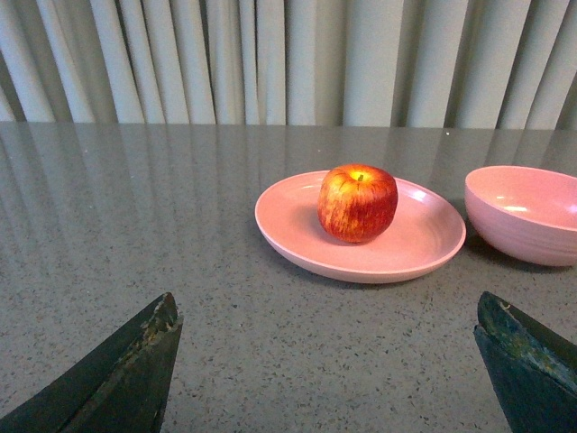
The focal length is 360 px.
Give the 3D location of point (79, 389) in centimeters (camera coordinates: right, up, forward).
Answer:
(-3.8, -3.1, 6.5)

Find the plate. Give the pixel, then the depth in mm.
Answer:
(416, 244), 332 mm

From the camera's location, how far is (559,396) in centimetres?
7.2

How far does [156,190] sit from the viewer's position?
0.44 meters

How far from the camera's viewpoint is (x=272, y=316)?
256 mm

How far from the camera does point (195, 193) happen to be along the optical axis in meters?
0.44

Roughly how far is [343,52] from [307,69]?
0.264 ft

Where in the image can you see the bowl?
[526,215]

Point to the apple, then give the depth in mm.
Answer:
[357, 201], 295 mm

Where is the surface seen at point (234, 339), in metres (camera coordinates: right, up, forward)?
(-0.035, -0.077, 0.236)

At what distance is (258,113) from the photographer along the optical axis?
70.9cm

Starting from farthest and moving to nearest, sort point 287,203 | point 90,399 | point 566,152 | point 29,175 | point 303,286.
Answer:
point 566,152, point 29,175, point 287,203, point 303,286, point 90,399

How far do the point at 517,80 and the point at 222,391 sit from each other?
0.76 meters

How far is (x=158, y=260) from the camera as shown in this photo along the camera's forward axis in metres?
0.31

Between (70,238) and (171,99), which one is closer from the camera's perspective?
(70,238)

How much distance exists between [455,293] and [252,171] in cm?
31.3

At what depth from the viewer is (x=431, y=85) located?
2.238ft

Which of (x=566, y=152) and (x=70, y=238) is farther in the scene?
(x=566, y=152)

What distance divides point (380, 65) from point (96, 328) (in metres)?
0.62

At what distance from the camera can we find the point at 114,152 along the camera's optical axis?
577mm
